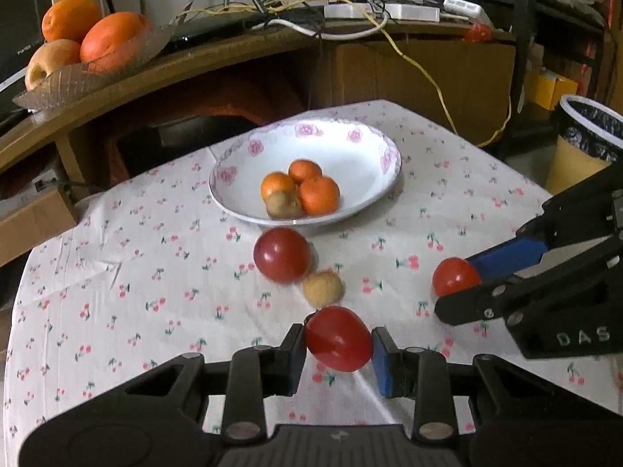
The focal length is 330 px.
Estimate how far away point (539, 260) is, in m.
0.156
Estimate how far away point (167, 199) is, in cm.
33.0
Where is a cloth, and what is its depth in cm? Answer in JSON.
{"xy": [153, 278], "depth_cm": 25.3}
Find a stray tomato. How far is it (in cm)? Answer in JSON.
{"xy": [454, 276], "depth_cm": 17.3}
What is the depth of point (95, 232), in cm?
30.2
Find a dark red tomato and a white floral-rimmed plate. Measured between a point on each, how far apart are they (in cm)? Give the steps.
Dark red tomato: at (337, 337), depth: about 14.7 cm
White floral-rimmed plate: at (352, 152), depth: about 34.5 cm
Gap in the image plane: about 15.0 cm
Depth gap = 34.5 - 14.7 = 19.8 cm
Total distance = sqrt(gap in the image plane^2 + depth gap^2) = sqrt(15.0^2 + 19.8^2) = 24.8 cm
